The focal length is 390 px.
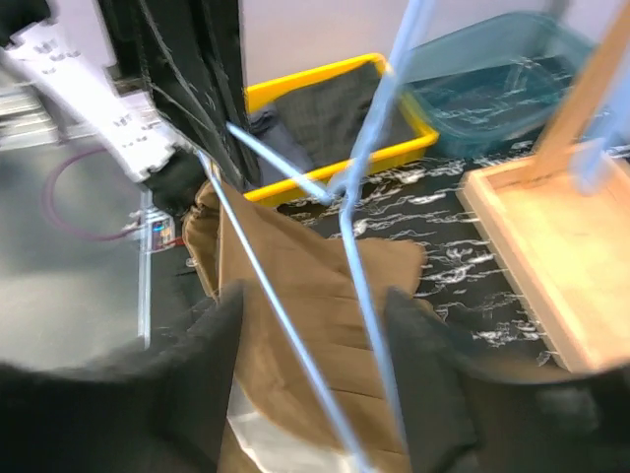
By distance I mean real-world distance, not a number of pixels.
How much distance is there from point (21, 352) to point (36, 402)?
0.651m

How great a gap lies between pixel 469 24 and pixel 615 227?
481 millimetres

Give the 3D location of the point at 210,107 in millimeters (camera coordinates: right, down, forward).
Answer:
(-57, -70, 202)

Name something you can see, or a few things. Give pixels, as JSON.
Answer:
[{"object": "skirt", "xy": [295, 296]}]

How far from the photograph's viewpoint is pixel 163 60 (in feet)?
0.677

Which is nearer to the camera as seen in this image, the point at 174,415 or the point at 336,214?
the point at 174,415

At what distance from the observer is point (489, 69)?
2.624 feet

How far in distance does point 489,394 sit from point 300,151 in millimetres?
638

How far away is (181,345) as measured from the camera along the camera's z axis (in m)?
0.086

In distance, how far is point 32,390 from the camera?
42mm

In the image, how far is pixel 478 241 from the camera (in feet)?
1.956

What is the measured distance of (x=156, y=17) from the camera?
0.173 m

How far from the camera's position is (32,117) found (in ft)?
2.464

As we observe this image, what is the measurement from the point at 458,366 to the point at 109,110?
516 mm

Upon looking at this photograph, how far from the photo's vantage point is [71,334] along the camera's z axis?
0.553 metres

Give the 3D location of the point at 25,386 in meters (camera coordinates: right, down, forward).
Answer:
(-0.032, 0.016, 0.041)

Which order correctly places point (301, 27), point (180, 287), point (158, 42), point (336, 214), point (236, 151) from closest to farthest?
point (158, 42), point (236, 151), point (180, 287), point (336, 214), point (301, 27)

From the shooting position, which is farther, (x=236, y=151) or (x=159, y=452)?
(x=236, y=151)
